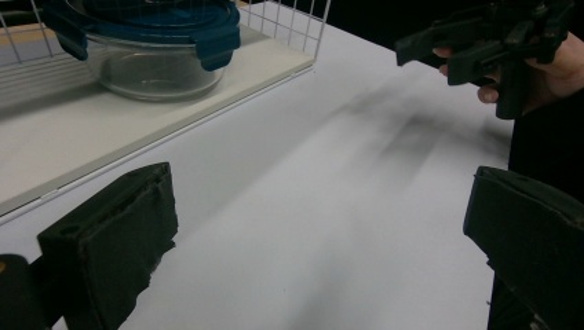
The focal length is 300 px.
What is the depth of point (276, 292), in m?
0.178
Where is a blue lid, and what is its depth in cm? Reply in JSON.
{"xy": [196, 24], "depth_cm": 24.3}
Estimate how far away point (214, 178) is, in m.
0.236
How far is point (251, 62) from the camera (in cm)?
36.8
